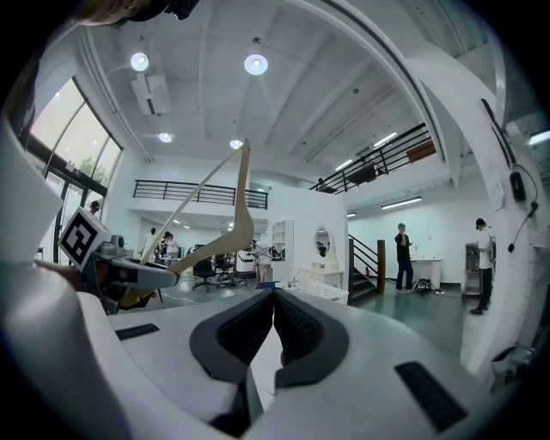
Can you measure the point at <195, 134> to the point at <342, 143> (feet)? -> 22.9
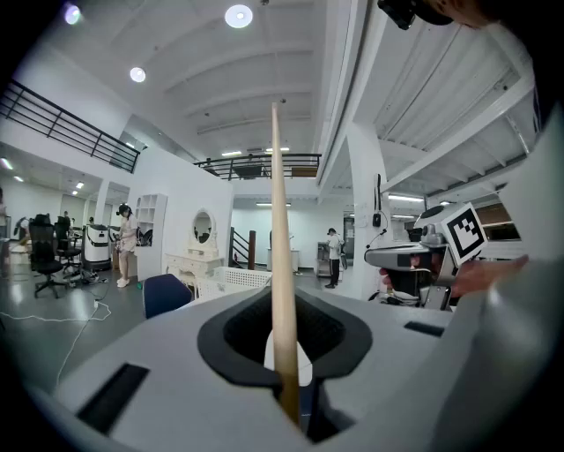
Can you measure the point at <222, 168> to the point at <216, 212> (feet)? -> 10.1
